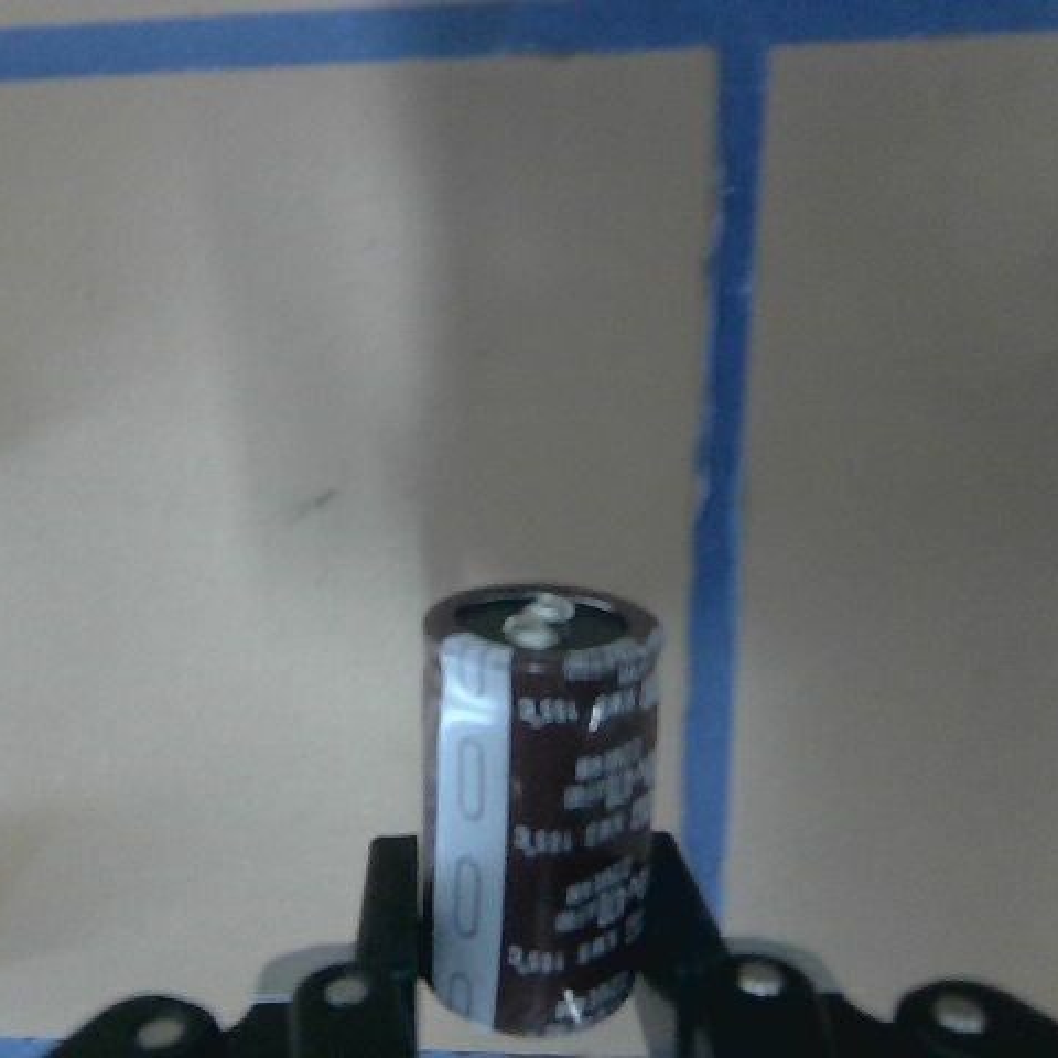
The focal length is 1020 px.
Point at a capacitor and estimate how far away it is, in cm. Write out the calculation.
Pixel: (538, 671)
Edges: (426, 807), (651, 810)
Apparent size = √((651 - 426)² + (810 - 807)²) = 225 px
Actual size ≈ 2.9 cm
Distance = focal length · actual size / apparent size = 1020 · 2.9 / 225 = 13.1 cm
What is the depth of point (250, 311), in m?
0.21
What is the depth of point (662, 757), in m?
0.23
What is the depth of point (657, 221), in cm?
19.7
